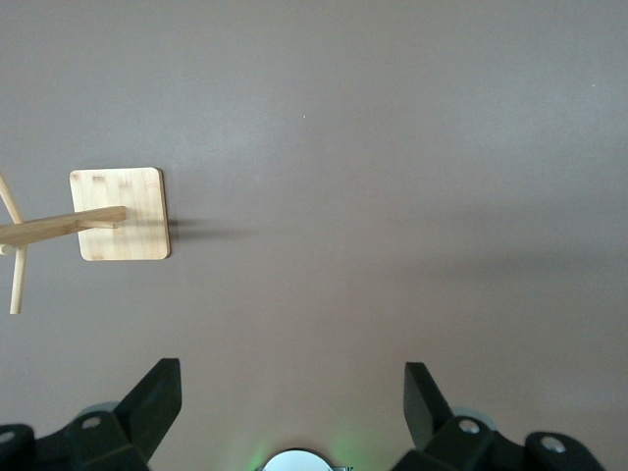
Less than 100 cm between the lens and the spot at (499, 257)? Yes.
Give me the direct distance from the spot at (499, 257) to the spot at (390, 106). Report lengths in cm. Around 31.4 cm.
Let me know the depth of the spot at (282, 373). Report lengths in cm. Around 70.5 cm.
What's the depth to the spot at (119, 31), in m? Around 0.609 m.
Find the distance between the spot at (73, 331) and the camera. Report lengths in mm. Around 712 mm.
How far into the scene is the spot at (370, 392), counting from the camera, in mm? Around 703 mm.
